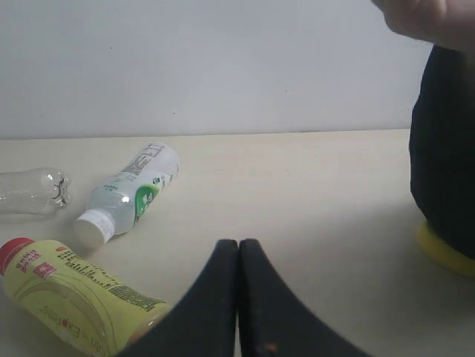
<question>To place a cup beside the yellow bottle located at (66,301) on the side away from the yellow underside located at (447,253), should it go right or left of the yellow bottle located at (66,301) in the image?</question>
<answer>left</answer>
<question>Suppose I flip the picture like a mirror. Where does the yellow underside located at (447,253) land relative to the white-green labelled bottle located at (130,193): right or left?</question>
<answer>left</answer>
